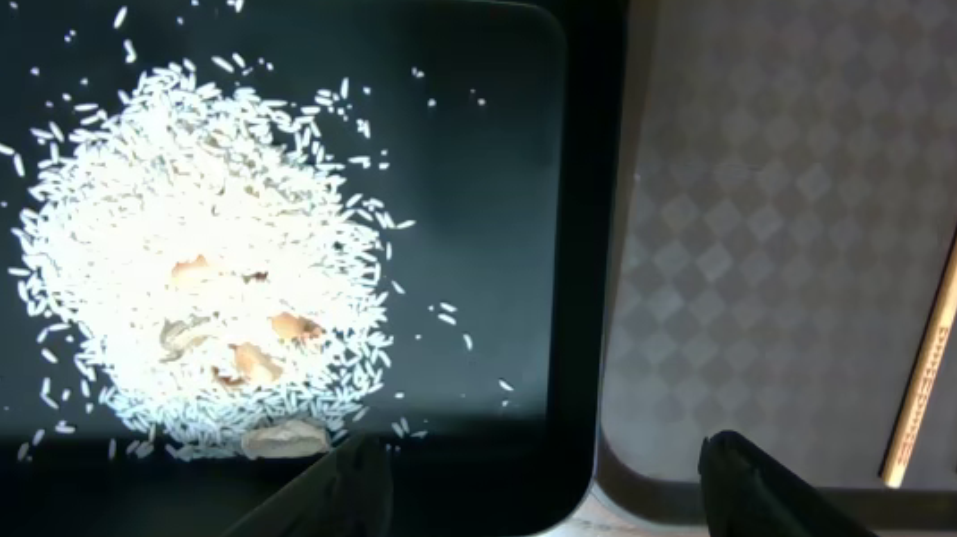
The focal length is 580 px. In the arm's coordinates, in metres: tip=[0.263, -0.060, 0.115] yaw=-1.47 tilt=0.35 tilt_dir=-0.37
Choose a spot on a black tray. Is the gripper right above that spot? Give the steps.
Black tray: pixel (487, 8)
Spot straight below the gripper: (483, 301)
Offset right in the picture ≈ 0.000 m
Offset up in the picture ≈ 0.101 m
Picture right, in the arm's axes = (cos(yaw), sin(yaw)) = (cos(-1.47), sin(-1.47)) = (0.101, -0.995)
Picture up, in the arm's axes = (-sin(yaw), cos(yaw)) = (0.995, 0.101)
Move = offset right × picture right + offset up × picture up = 0.000 × (0.101, -0.995) + 0.101 × (0.995, 0.101) = (0.100, 0.010) m
Goal = tip + move = (0.263, -0.060) + (0.100, 0.010) = (0.363, -0.050) m
Distance to move = √(0.100² + 0.010²) = 0.100 m
Lined up (within 0.02 m)? 0.100 ≥ 0.02, so no
